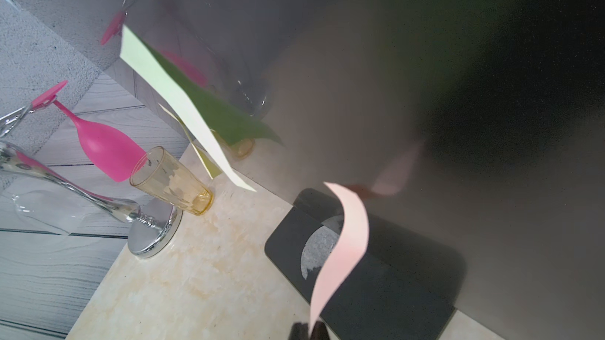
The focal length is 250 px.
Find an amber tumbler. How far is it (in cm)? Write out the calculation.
Pixel: (170, 180)
Opposite edges: (165, 201), (183, 165)
Apparent size = sqrt((183 - 165)^2 + (201 - 165)^2) = 40 px
Physical size ≈ 7.1 cm
Distance = focal length * physical size / apparent size = 250 * 7.1 / 40 = 44.4 cm
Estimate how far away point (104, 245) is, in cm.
59.4
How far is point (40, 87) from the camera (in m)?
0.48
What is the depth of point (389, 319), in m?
0.26
